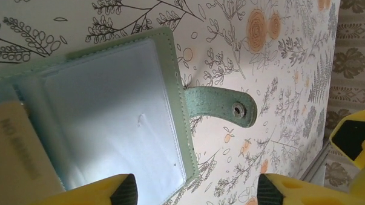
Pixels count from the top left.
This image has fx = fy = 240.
1. Would a move to the left bring the gripper in line with the card holder near [118, 116]?
Yes.
2. How far is the card holder near [118, 116] from the tool's pointing line, up or down, in the wrist camera image? Round it. Answer in a sentence.
Looking through the wrist camera, the vertical separation between the gripper's forward line and the card holder near [118, 116] is 0.01 m up.
3. I need the approach-axis distance from the fingertips to the card holder near [118, 116]. Round it. Answer in a sentence.
Moving straight along its axis, the tool tip reaches the level of the card holder near [118, 116] after 0.03 m.
